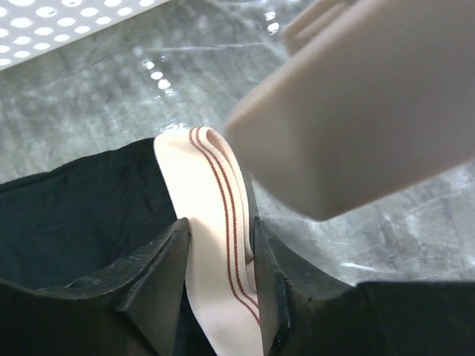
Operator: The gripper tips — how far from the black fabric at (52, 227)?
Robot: 89 mm
